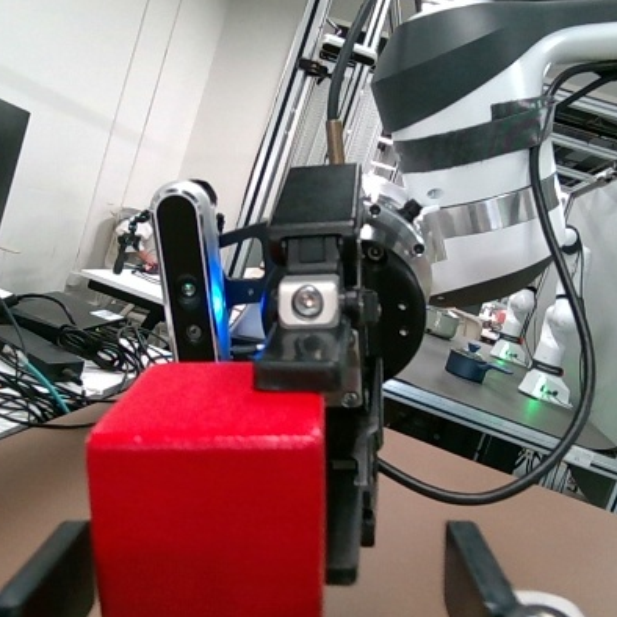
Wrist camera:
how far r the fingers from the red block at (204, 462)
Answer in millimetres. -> 52mm
